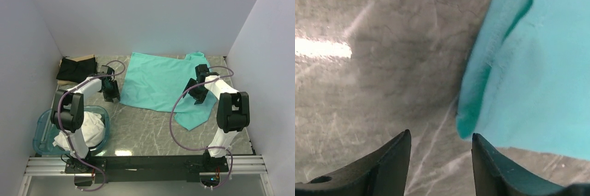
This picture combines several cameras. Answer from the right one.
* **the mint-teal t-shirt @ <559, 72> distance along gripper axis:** 0.052 metres
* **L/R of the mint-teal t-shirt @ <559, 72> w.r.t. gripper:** Right
